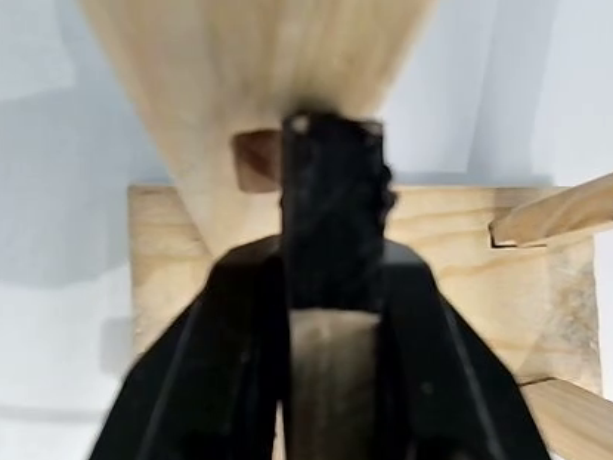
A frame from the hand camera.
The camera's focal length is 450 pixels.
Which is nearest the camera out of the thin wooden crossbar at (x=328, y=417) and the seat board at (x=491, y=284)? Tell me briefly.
Closer: the thin wooden crossbar

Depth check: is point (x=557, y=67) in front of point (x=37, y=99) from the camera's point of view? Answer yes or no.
no

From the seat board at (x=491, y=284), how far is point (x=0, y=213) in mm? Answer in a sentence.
I'd say 225 mm.

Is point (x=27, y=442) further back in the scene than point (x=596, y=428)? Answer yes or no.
no

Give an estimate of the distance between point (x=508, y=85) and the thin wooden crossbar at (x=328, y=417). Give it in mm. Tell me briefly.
Somewhere around 251 mm.

